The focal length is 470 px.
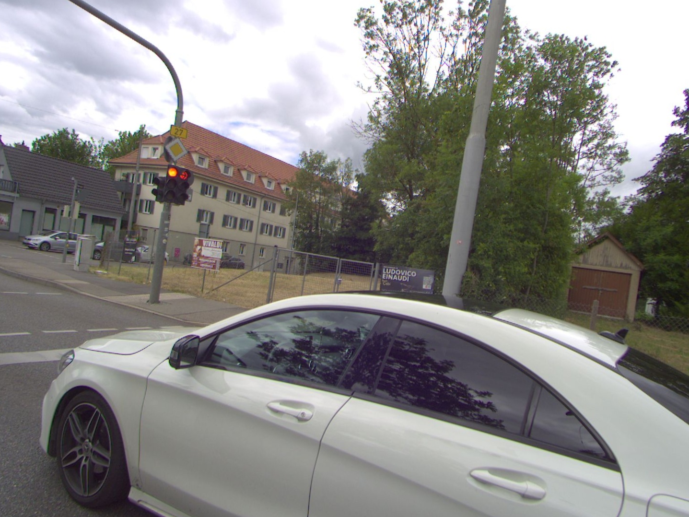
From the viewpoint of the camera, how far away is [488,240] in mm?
10305

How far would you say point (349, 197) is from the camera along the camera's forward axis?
46884 mm

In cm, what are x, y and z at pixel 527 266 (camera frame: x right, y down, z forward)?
(458, 21, 1187)

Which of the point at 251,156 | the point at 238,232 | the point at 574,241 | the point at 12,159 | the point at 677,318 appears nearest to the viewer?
the point at 574,241

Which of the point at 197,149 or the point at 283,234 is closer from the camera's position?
the point at 197,149

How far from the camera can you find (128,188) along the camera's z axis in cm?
4946

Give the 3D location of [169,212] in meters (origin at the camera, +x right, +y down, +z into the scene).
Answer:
(-17.89, -4.57, 48.69)

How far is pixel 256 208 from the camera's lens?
59.9 m

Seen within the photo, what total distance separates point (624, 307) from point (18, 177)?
42.7m

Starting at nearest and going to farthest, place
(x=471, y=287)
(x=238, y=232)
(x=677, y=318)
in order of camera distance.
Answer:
(x=471, y=287) < (x=677, y=318) < (x=238, y=232)

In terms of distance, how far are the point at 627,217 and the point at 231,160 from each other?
45895 millimetres

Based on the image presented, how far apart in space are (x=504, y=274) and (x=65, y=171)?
141 feet

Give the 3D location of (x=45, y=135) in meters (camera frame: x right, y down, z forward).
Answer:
(-30.28, -11.95, 48.32)

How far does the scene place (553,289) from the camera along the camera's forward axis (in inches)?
530

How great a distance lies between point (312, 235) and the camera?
145ft

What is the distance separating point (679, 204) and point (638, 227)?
1876 millimetres

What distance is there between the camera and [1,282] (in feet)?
39.7

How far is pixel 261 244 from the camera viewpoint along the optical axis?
2423 inches

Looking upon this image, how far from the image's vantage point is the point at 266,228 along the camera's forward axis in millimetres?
62201

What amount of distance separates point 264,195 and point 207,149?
869 cm

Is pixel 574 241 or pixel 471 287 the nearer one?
pixel 471 287

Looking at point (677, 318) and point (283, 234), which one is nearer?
point (677, 318)

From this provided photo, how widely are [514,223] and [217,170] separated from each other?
47.9m
